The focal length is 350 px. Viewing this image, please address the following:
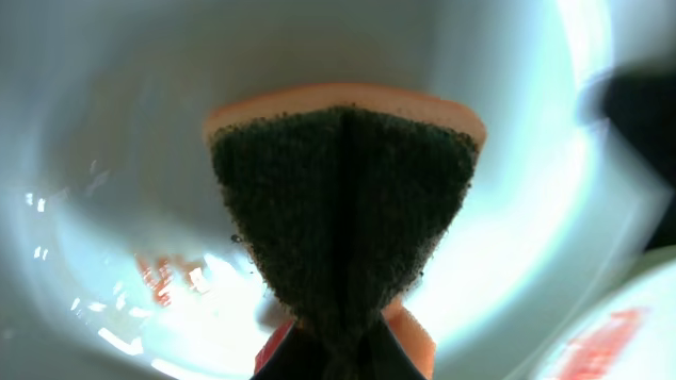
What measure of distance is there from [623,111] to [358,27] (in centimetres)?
8.1

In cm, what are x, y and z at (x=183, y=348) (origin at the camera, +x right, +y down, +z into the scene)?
(-4.6, 4.8, 10.4)

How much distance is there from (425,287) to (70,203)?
0.359 ft

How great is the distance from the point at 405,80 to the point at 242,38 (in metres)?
0.043

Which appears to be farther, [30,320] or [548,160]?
[548,160]

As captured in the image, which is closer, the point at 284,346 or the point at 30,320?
the point at 284,346

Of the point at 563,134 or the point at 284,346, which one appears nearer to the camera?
the point at 284,346

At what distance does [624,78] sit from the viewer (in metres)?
0.097

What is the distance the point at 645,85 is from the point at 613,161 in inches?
1.61

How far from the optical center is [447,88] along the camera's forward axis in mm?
97

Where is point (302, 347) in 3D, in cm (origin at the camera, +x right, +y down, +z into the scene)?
(-0.7, 3.0, 6.5)

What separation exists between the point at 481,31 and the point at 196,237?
0.095 meters

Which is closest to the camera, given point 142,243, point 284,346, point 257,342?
point 284,346

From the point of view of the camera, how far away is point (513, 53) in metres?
0.098

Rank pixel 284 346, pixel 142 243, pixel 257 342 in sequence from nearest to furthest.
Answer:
1. pixel 284 346
2. pixel 142 243
3. pixel 257 342

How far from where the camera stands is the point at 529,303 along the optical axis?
0.479ft

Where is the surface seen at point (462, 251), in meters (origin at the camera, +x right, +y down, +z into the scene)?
(0.044, 0.022, 0.123)

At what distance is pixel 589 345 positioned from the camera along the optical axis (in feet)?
0.570

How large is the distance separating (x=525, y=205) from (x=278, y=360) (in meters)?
0.102

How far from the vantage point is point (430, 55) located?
9.2cm

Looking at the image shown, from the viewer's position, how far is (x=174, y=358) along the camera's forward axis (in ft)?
0.342

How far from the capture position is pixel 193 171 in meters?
0.086

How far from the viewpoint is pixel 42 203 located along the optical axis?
79mm
